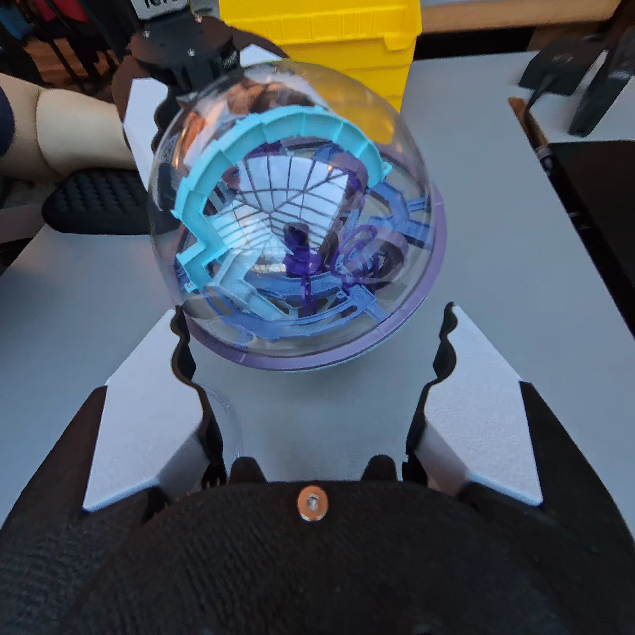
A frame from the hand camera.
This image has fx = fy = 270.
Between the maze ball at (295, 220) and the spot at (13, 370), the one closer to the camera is the maze ball at (295, 220).
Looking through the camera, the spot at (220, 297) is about 116 mm away.
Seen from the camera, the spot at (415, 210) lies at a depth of 119 mm.
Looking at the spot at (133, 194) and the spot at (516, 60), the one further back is the spot at (516, 60).
